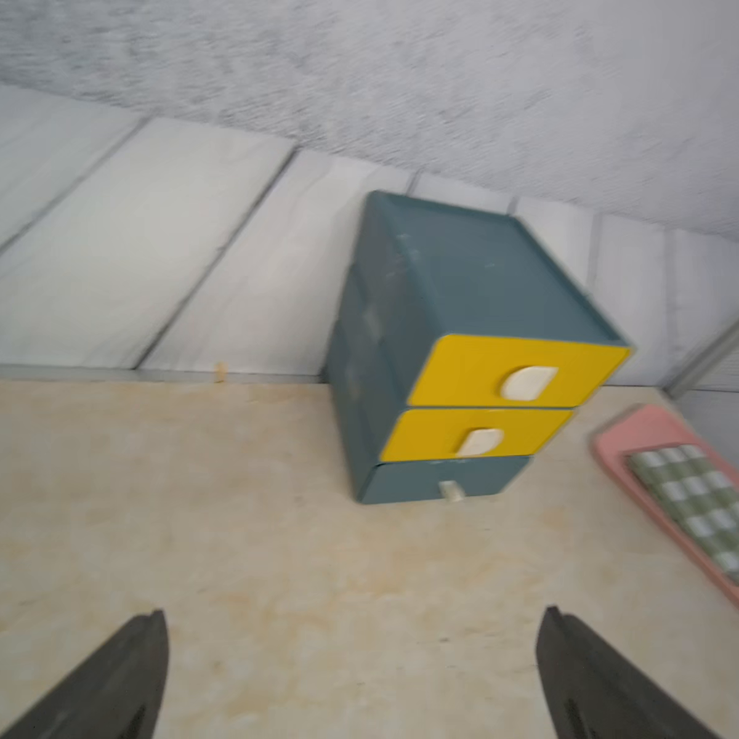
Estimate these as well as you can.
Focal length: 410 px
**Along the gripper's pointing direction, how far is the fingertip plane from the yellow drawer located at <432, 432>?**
24.7 cm ahead.

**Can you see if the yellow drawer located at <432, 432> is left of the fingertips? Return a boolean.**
False

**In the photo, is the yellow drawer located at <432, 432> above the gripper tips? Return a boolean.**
True.

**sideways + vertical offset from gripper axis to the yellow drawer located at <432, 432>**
Move the gripper 8.2 cm right and 11.0 cm down.

